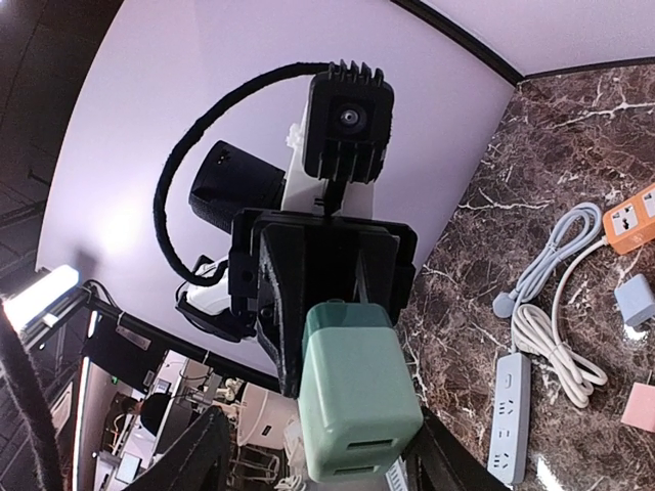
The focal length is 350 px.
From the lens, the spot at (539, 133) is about 560 mm away.
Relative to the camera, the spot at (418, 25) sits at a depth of 687 mm.
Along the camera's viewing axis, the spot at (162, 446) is 900 mm out.
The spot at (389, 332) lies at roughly 99 mm from the camera.
